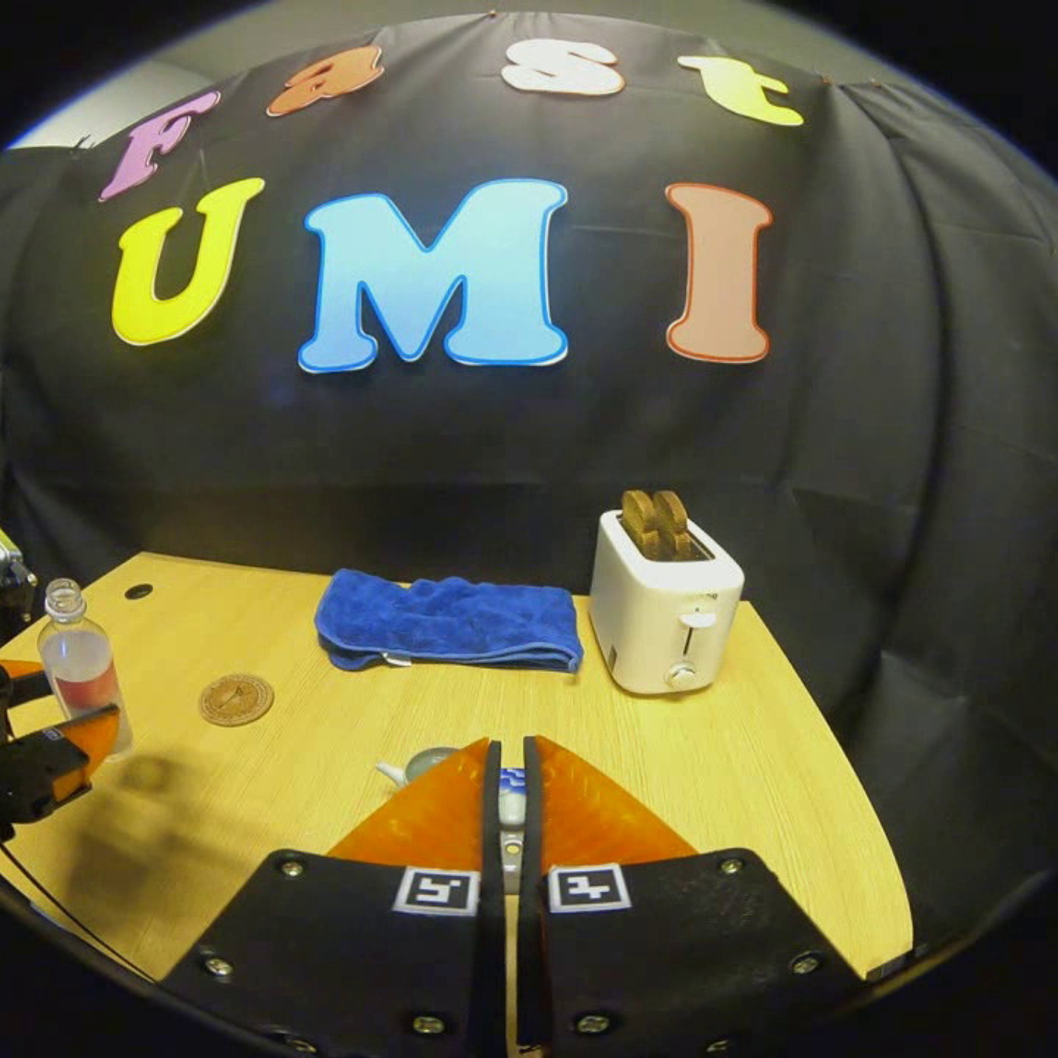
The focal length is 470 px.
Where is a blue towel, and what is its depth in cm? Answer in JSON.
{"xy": [450, 619], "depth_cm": 57.3}
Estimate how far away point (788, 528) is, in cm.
61.9
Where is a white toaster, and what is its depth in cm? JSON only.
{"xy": [664, 604], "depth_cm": 42.8}
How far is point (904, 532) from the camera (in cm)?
47.8
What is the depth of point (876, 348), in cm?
45.7
